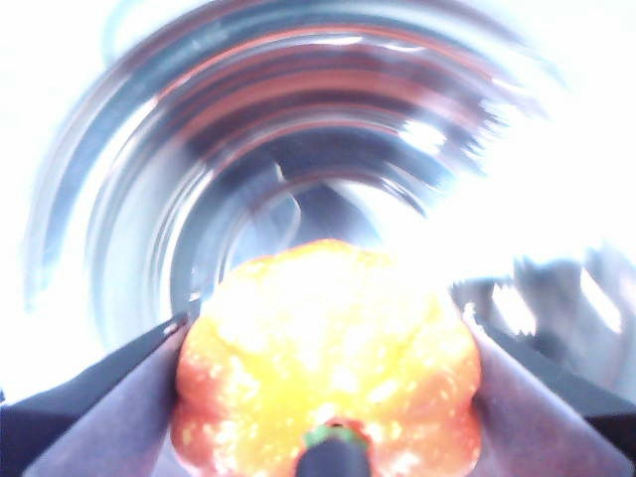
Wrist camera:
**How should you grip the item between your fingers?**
Gently but securely, from both sides

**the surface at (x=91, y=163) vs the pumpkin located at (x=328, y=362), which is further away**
The surface at (x=91, y=163).

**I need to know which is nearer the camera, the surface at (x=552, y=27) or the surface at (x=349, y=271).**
The surface at (x=349, y=271).

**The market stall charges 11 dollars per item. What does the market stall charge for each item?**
11 dollars

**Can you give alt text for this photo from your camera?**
A glossy orange-red, pumpkin-like object is held between two gripper fingers in front of shiny, blurred metallic-looking rings.

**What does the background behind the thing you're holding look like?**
It is a very bright, blurry scene with shiny, silvery curved rings.

